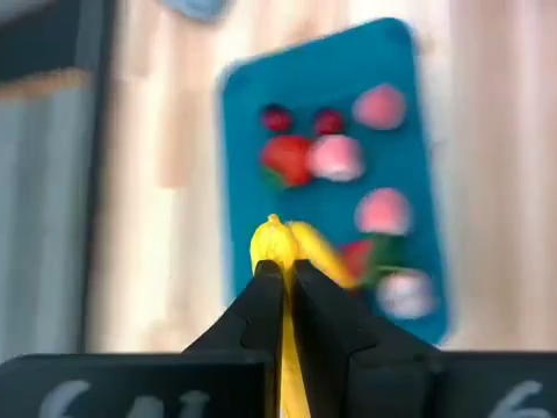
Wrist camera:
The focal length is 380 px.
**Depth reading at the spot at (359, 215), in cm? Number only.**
27.9

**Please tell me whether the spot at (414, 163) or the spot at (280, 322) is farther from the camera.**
spot at (414, 163)

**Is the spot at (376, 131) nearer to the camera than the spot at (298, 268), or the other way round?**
spot at (298, 268)

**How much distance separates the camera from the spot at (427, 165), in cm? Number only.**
26.5

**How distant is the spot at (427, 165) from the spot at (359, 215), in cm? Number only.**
5.7

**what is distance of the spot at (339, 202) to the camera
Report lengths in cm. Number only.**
28.6

